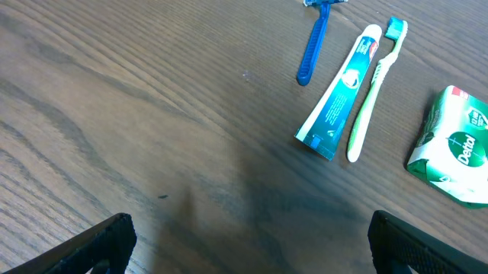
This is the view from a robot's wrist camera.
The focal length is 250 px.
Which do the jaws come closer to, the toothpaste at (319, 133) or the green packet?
The toothpaste.
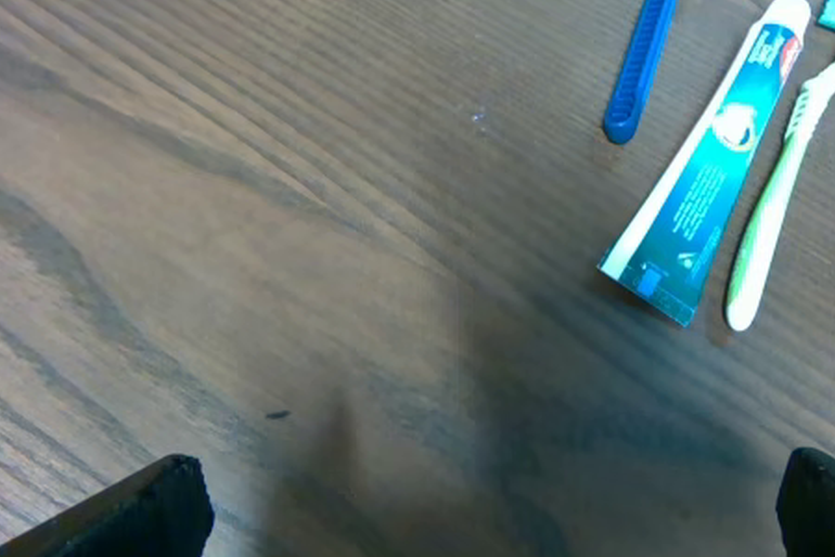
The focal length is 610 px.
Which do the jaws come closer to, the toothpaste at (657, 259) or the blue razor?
The toothpaste.
